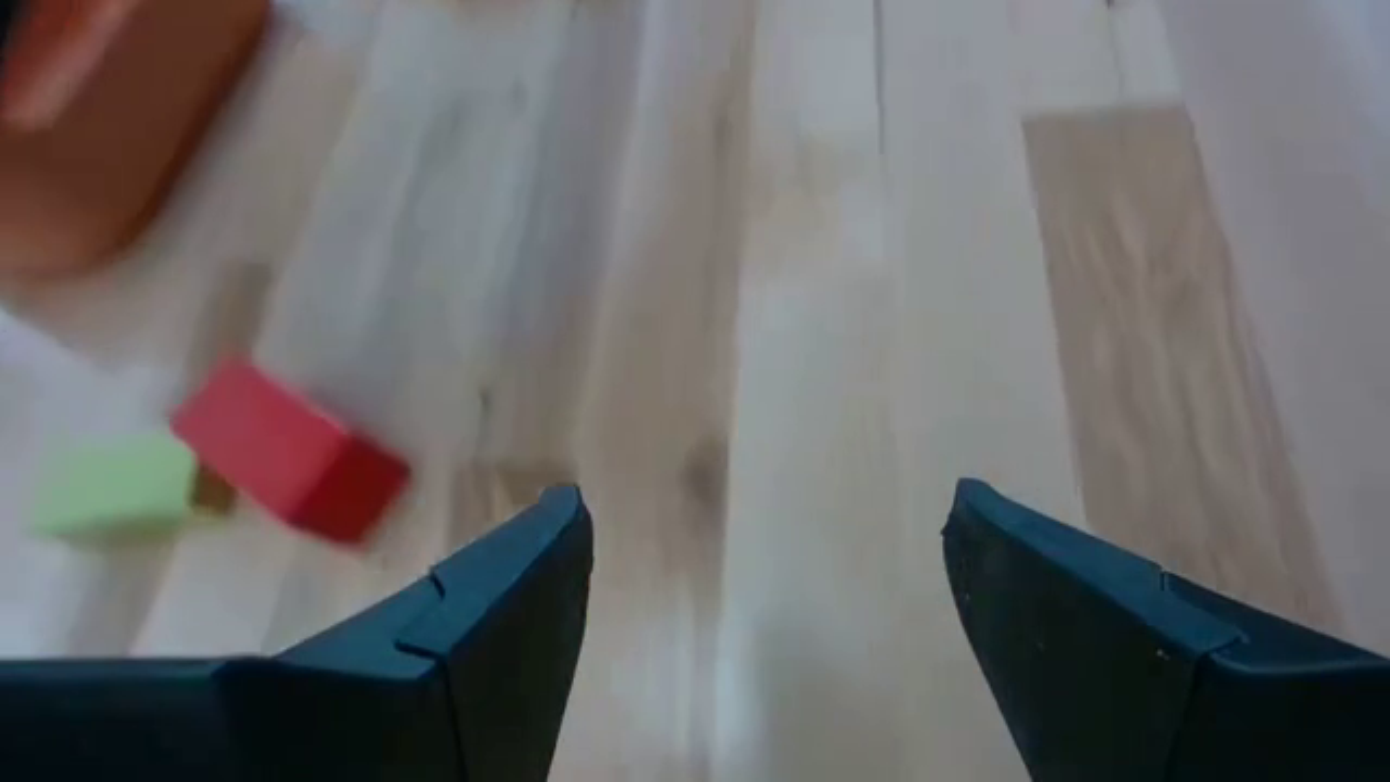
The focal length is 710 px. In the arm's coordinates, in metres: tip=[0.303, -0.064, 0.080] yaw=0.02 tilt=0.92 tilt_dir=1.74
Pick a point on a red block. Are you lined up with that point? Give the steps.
Red block: pixel (326, 478)
Spot straight below the gripper: (802, 634)
Offset right in the image ≈ -0.122 m
Offset up in the image ≈ 0.039 m
Image right, in the arm's axes = (cos(yaw), sin(yaw)) = (cos(0.02), sin(0.02)) = (1.000, 0.020)
Image up, in the arm's axes = (-sin(yaw), cos(yaw)) = (-0.020, 1.000)
Move = offset right × image right + offset up × image up = -0.122 × (1.000, 0.020) + 0.039 × (-0.020, 1.000) = (-0.123, 0.037) m
New position = tip + move = (0.303, -0.064) + (-0.123, 0.037) = (0.180, -0.027) m
Distance to move = √((-0.123)² + 0.037²) = 0.128 m
Lined up (within 0.02 m)? 0.128 ≥ 0.02, so no
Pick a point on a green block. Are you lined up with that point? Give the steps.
Green block: pixel (118, 485)
Spot straight below the gripper: (802, 634)
Offset right in the image ≈ -0.211 m
Offset up in the image ≈ 0.051 m
Image right, in the arm's axes = (cos(yaw), sin(yaw)) = (cos(0.02), sin(0.02)) = (1.000, 0.020)
Image up, in the arm's axes = (-sin(yaw), cos(yaw)) = (-0.020, 1.000)
Move = offset right × image right + offset up × image up = -0.211 × (1.000, 0.020) + 0.051 × (-0.020, 1.000) = (-0.212, 0.047) m
New position = tip + move = (0.303, -0.064) + (-0.212, 0.047) = (0.091, -0.017) m
Distance to move = √((-0.212)² + 0.047²) = 0.217 m
Lined up (within 0.02 m)? 0.217 ≥ 0.02, so no
